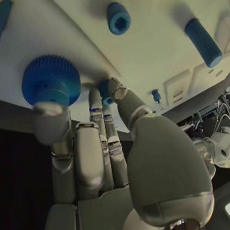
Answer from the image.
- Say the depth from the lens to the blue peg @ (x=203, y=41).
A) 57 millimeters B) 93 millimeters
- A
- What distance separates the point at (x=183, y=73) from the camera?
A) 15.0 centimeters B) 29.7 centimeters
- A
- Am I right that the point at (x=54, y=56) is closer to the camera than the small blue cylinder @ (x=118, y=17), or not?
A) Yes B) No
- B
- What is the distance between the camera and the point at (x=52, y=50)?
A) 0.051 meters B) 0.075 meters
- B
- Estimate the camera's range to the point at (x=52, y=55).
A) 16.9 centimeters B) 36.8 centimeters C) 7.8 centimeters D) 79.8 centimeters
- C
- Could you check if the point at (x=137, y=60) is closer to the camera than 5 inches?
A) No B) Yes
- B
